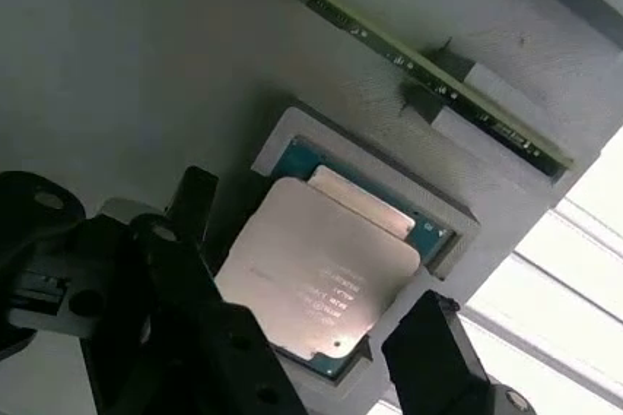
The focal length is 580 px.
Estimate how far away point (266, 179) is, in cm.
14.1
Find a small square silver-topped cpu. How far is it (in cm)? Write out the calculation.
Pixel: (318, 272)
Edges: (244, 227), (377, 319)
Size in pixels = sqrt((377 - 244)**2 + (319 - 227)**2) = 162 px
Physical size ~ 4.3 cm
Distance = focal length * physical size / size in pixels = 580 * 4.3 / 162 = 15.4 cm
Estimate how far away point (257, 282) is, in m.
0.15
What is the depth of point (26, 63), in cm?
13.7
